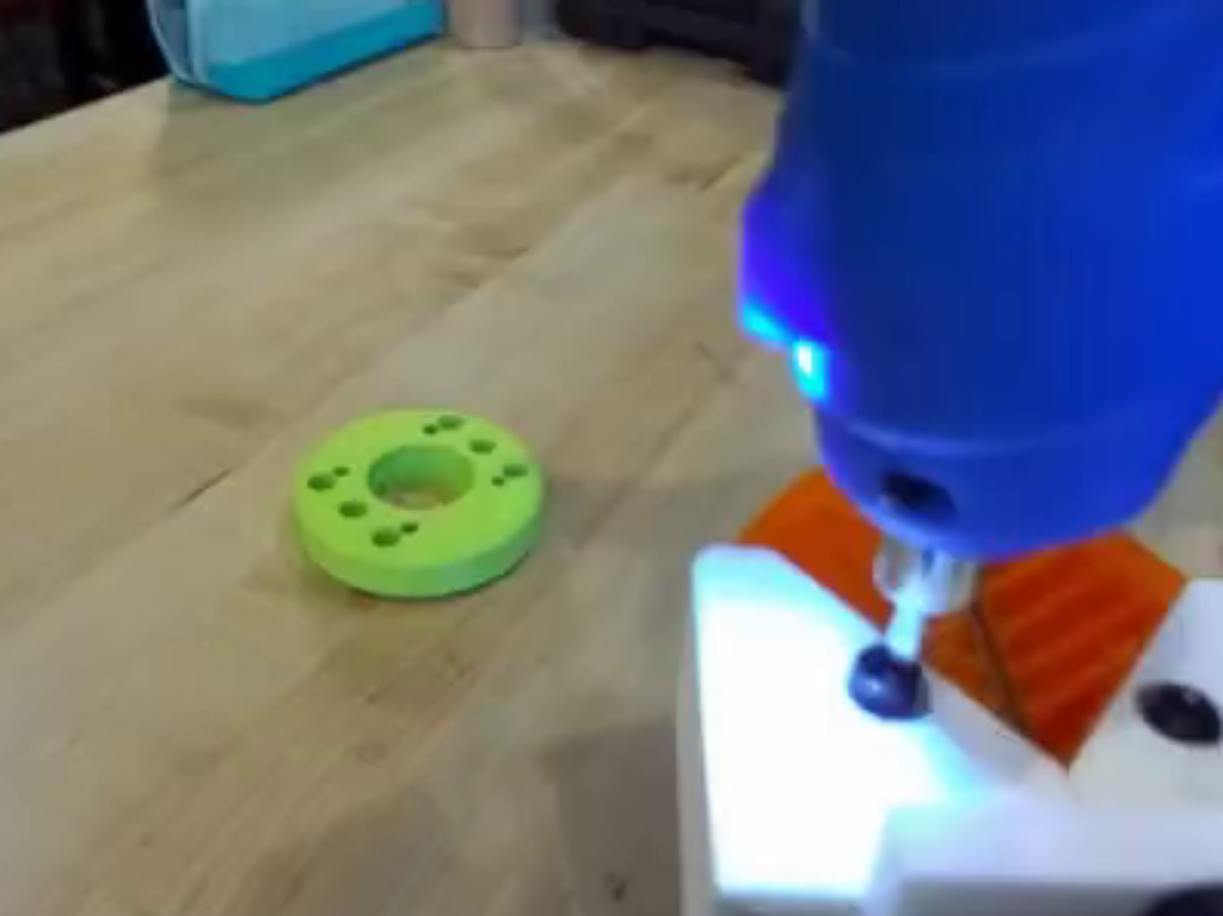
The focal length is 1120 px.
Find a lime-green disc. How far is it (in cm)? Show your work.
Position in the image: (416, 496)
Endpoints: (293, 504), (542, 504)
Span in the image = 542 − 293 = 249 px
Real span ≈ 8.7 cm
Depth = focal length × real span ÷ span in the image = 1120 × 8.7 ÷ 249 = 39.1 cm
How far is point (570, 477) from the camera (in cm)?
44.4
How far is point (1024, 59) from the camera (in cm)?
7.9
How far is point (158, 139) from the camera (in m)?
0.666
